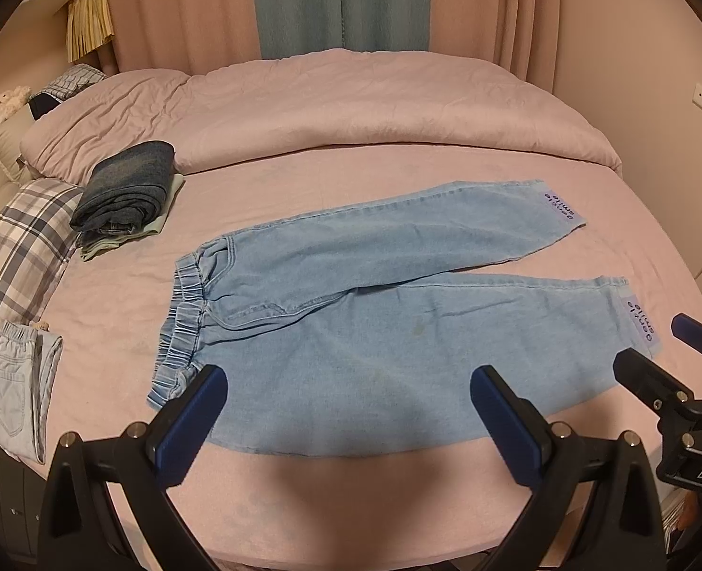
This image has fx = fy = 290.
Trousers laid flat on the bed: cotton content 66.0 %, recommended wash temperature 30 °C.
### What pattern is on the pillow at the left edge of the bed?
A plaid check.

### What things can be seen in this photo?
A bed with a duvet and pillows, trousers laid out flat, folded clothes, curtains and black gripper arms.

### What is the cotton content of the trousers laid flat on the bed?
66.0 %.

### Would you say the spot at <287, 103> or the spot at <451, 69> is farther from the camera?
spot at <451, 69>

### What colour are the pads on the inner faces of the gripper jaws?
Dark blue.

